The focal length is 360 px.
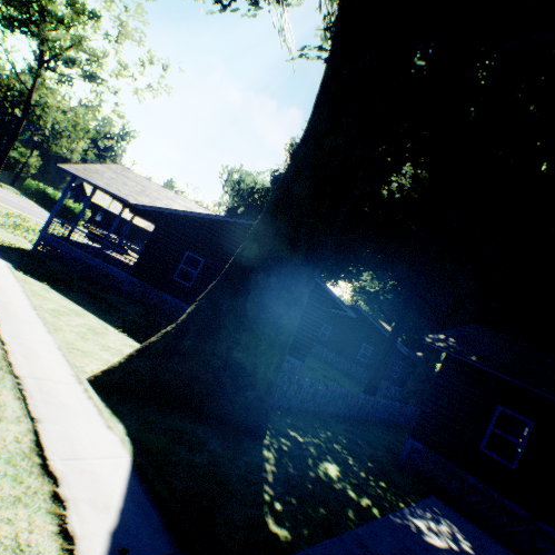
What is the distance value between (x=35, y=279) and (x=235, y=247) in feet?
29.6

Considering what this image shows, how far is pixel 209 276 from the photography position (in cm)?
1859

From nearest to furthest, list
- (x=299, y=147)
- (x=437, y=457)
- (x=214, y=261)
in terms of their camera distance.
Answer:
1. (x=299, y=147)
2. (x=437, y=457)
3. (x=214, y=261)

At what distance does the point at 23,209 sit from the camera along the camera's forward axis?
3630cm

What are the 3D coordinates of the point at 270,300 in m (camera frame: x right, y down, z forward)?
(-0.17, 0.57, 8.95)

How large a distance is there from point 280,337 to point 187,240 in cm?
1115

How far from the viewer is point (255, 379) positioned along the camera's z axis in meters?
8.87

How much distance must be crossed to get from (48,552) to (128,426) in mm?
3142

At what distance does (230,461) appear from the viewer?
24.0ft

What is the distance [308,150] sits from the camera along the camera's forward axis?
31.4ft

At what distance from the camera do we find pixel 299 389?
1280 cm

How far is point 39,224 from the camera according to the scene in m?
30.7

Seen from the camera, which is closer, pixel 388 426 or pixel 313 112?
pixel 313 112

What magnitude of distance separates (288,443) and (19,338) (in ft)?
23.1

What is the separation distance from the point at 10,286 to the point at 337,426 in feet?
40.7

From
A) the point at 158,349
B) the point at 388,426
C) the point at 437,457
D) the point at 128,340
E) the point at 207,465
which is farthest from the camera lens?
the point at 388,426

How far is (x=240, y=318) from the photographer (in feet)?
28.9

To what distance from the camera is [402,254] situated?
25.9m

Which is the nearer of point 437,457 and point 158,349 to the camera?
point 158,349

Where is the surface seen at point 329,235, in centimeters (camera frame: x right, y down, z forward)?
(142, -117, 968)

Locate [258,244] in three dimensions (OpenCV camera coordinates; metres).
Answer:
(-0.49, -0.87, 9.03)

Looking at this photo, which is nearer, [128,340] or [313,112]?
[313,112]

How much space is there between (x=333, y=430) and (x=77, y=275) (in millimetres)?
13948
